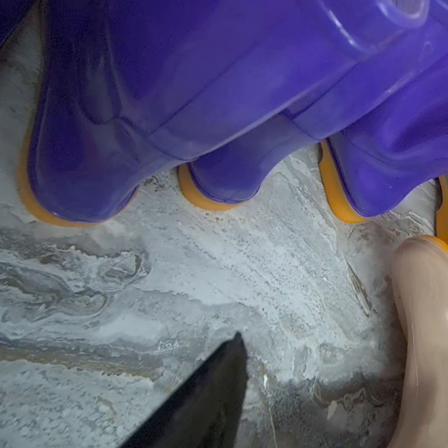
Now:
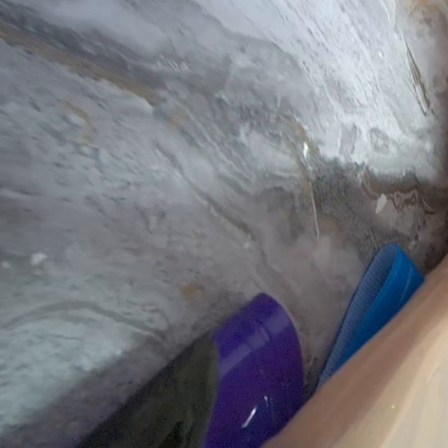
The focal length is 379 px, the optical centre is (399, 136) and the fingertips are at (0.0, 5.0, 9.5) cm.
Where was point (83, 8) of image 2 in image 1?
[112, 326]
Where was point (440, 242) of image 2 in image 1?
[390, 431]
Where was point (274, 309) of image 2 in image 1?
out of view
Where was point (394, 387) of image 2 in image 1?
out of view
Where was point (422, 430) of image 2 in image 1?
out of view
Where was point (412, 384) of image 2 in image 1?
out of view
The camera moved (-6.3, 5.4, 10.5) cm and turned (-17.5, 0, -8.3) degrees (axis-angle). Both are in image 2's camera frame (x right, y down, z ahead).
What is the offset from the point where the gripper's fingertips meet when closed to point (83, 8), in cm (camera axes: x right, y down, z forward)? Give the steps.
Same point in image 1: (112, 326)
Lens distortion: small, but non-square pixels can throw off triangulation
Depth by eye: about 14.2 cm
Right of the camera: about -11.8 cm
Down from the camera: about -4.5 cm
From the fingertips = (right, down, depth) - fingertips = (-11.8, -4.5, 14.2) - (0.0, 5.0, 9.5) = (-11.8, -9.5, 4.7) cm
Between the fingers? no
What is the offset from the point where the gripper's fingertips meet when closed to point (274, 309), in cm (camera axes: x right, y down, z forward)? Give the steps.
Same point in image 1: out of view, so can't triangulate
Depth by eye: about 15.8 cm
Right of the camera: about -5.2 cm
Down from the camera: about 6.7 cm
From the fingertips = (right, down, depth) - fingertips = (-5.2, 6.7, 15.8) - (0.0, 5.0, 9.5) = (-5.2, 1.7, 6.3) cm
Between the fingers? no
